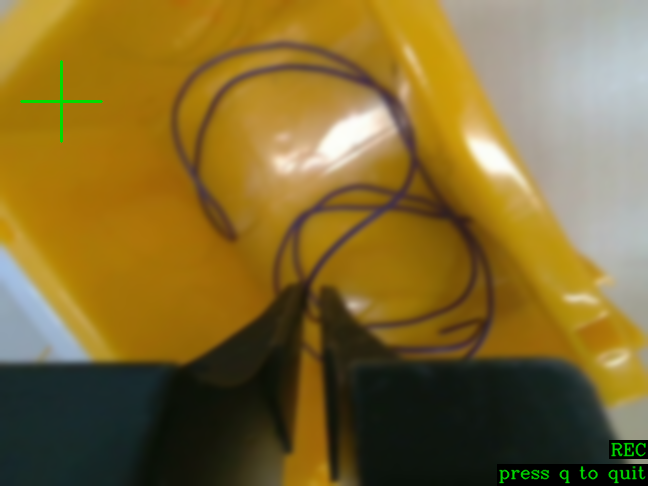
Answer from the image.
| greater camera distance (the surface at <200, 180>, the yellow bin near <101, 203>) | surface at <200, 180> |
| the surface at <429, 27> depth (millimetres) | 68 |
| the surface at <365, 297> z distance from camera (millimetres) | 168 |
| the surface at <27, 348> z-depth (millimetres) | 227 |
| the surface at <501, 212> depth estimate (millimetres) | 75 |
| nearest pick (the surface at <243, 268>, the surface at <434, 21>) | surface at <434, 21> |
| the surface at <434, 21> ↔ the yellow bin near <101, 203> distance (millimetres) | 114 |
